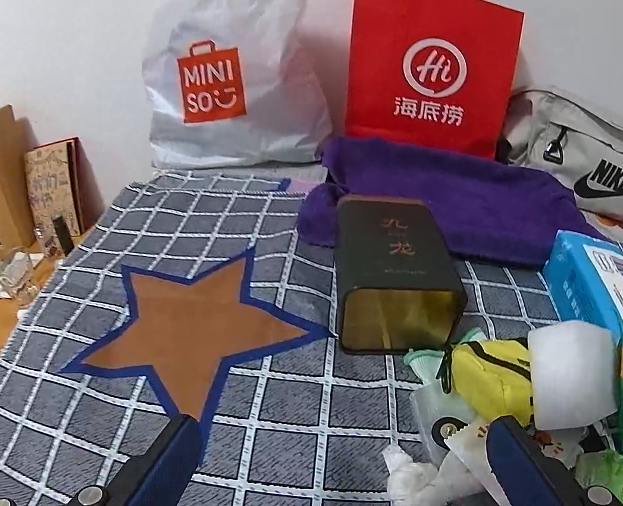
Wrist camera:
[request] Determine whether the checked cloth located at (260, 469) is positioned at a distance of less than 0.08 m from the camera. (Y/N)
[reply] N.
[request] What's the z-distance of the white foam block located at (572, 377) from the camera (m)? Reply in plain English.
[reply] The camera is separated from the white foam block located at (572, 377) by 0.13 m.
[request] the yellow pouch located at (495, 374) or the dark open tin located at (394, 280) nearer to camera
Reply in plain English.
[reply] Between the yellow pouch located at (495, 374) and the dark open tin located at (394, 280), the one closer to the camera is the yellow pouch.
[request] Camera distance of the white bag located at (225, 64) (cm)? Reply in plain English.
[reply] From where the picture was taken, the white bag located at (225, 64) is about 38 cm away.
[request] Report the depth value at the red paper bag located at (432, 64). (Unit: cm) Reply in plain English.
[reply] In camera coordinates, the red paper bag located at (432, 64) has a depth of 43 cm.
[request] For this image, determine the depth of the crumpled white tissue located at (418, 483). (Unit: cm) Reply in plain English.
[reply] The camera sees the crumpled white tissue located at (418, 483) at a depth of 15 cm.
